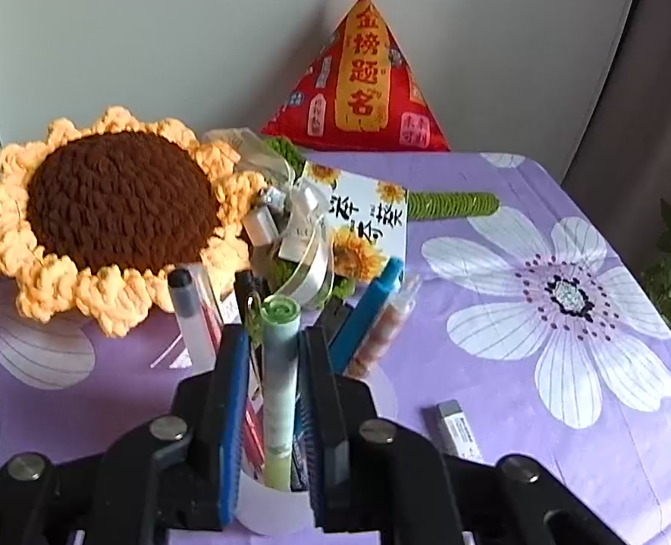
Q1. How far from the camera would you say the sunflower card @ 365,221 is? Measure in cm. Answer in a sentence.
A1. The depth is 35.2cm.

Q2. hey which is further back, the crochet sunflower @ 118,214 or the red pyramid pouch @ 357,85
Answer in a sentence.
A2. My answer is the red pyramid pouch.

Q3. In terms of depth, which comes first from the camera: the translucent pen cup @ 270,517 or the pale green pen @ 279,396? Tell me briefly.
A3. The pale green pen, it seems.

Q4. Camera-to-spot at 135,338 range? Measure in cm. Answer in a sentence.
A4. The depth is 27.7cm.

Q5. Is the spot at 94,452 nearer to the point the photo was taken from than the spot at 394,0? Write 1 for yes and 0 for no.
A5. 1

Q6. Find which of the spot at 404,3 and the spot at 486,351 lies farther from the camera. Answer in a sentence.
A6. It's the spot at 404,3.

